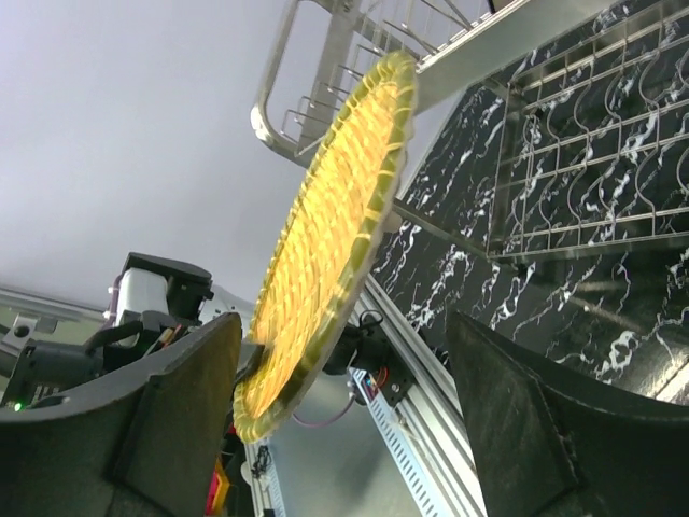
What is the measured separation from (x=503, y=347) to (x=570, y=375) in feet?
0.062

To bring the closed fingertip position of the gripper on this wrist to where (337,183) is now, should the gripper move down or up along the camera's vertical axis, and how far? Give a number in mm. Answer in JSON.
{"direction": "up", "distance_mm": 60}

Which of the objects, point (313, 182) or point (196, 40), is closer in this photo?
point (313, 182)

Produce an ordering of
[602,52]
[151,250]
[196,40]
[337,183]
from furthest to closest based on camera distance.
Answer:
[151,250] → [196,40] → [602,52] → [337,183]

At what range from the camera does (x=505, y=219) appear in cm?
64.8

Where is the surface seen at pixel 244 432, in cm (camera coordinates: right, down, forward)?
(-3.7, 6.0, 15.0)

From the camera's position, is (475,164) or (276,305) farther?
(475,164)

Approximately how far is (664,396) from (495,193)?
1.210ft

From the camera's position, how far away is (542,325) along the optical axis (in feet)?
1.771

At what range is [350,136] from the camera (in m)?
0.217

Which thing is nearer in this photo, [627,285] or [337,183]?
[337,183]

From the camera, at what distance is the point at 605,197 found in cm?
52.4

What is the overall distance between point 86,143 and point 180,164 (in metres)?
0.158

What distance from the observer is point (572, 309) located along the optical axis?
514 millimetres

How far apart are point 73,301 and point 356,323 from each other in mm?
588

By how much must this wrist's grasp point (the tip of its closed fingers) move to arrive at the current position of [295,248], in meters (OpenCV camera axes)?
(-0.029, -0.028, 0.095)

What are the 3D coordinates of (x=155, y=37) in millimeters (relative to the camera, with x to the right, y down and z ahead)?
(-325, -380, 702)

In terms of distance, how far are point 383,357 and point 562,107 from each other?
494 mm

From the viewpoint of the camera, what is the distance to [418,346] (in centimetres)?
71.6

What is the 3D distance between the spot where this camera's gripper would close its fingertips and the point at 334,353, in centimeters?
57.1

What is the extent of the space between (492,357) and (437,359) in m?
0.599

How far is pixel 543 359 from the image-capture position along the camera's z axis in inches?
3.72

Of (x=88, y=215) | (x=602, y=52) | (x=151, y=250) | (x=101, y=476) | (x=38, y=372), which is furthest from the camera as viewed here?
(x=151, y=250)

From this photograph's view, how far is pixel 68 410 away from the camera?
6.2cm

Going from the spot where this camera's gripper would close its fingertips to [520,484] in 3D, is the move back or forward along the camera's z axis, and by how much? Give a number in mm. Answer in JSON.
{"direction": "back", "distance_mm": 68}

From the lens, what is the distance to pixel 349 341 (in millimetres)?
713

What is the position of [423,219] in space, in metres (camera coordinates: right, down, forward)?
(0.089, -0.052, 0.503)
